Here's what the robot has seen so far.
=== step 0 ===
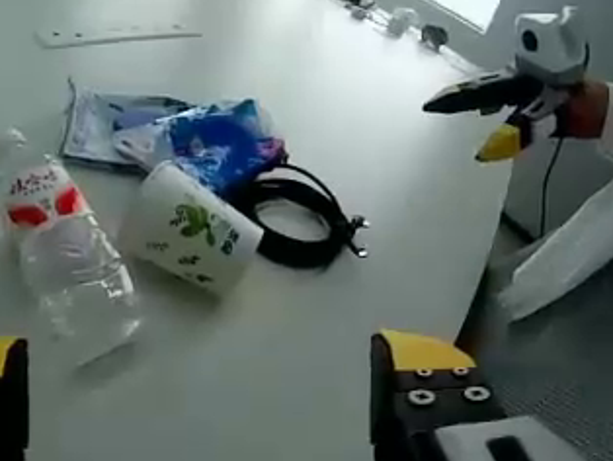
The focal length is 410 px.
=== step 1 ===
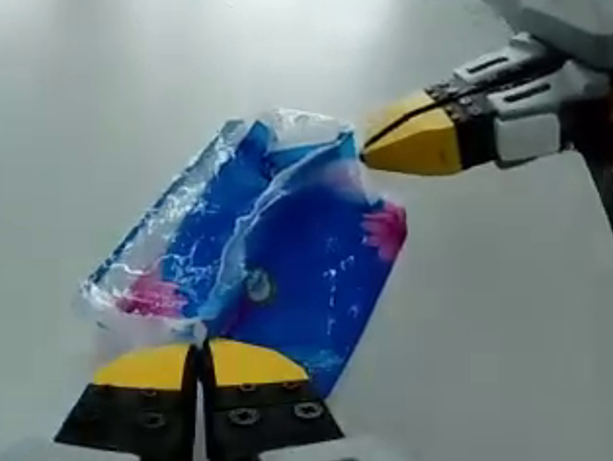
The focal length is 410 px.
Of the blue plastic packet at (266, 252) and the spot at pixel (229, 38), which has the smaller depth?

Should be the blue plastic packet at (266, 252).

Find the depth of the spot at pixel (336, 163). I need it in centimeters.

It's 18.2 centimeters away.

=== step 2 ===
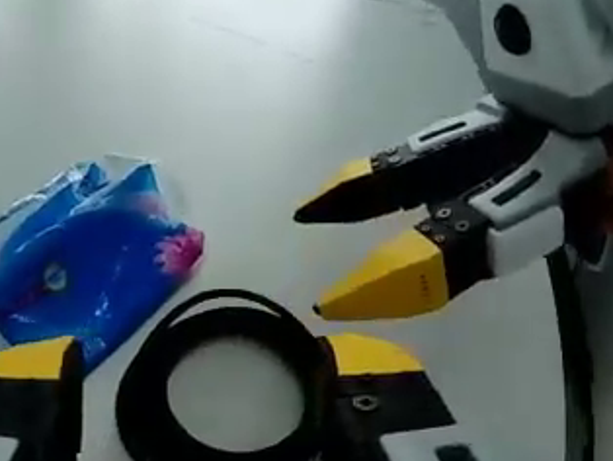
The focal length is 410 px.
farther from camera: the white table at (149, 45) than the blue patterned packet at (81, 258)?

Yep

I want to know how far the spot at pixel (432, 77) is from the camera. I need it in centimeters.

Looks like 66.1 centimeters.

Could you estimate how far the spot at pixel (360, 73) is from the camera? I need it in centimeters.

Estimated at 55.0 centimeters.

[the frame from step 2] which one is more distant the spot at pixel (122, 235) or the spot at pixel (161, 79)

The spot at pixel (161, 79) is the more distant one.

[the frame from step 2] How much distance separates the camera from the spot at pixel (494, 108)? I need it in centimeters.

It's roughly 19.4 centimeters from the lens.

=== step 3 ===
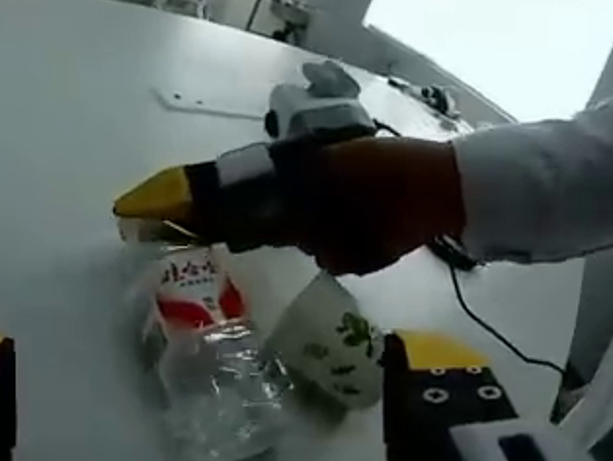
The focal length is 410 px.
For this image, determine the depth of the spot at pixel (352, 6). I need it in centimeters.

Around 287.5 centimeters.

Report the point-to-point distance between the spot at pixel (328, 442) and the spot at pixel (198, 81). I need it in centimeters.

55.9 centimeters or so.

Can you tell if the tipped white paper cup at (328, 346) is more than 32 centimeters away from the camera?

Nope

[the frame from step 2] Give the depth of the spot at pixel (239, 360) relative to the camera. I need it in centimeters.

I'd estimate 21.4 centimeters.

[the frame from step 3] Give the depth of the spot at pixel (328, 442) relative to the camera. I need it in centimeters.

Depth: 23.7 centimeters.

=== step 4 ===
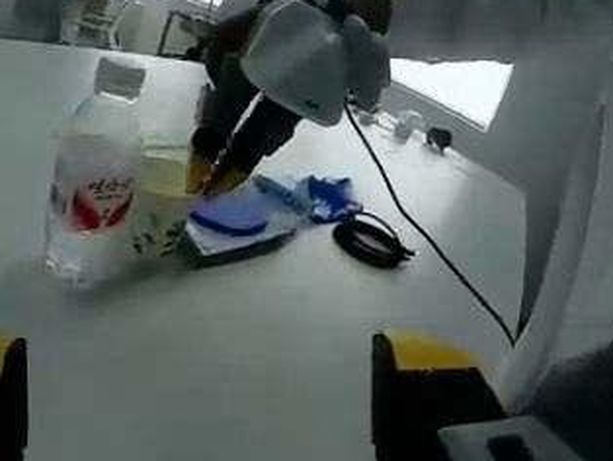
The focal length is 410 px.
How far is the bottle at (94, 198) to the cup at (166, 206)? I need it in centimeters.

Somewhere around 7.6 centimeters.

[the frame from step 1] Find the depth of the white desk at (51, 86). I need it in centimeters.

I'd estimate 28.3 centimeters.

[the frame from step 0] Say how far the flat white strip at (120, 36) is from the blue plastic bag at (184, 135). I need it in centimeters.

Roughly 32.2 centimeters.

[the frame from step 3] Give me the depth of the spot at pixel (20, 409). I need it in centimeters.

I'd estimate 15.0 centimeters.

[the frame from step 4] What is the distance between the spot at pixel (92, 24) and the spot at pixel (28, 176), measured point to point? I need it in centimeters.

About 316.6 centimeters.

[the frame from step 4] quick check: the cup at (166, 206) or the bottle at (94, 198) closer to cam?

Pretty sure it's the bottle.

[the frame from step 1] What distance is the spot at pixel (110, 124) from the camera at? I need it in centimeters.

The depth is 27.6 centimeters.

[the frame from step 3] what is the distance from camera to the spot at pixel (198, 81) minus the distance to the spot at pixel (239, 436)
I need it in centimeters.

By about 41.1 centimeters.

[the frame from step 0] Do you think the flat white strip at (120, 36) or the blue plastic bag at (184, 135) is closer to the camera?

The blue plastic bag.

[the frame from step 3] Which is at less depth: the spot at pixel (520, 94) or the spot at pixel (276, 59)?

The spot at pixel (276, 59), I think.

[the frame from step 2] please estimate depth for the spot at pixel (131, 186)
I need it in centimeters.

It's 22.3 centimeters away.

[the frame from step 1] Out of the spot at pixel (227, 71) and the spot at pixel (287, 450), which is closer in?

Should be the spot at pixel (287, 450).

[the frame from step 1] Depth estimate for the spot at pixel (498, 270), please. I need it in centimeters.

Close to 30.3 centimeters.

